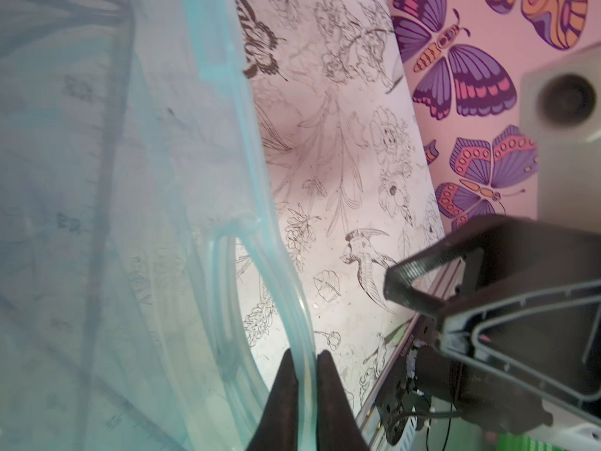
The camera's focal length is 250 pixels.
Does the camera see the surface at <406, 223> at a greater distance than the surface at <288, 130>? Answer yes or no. Yes.
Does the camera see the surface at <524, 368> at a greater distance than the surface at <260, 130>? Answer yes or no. No.
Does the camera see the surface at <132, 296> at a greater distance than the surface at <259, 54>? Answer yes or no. No.
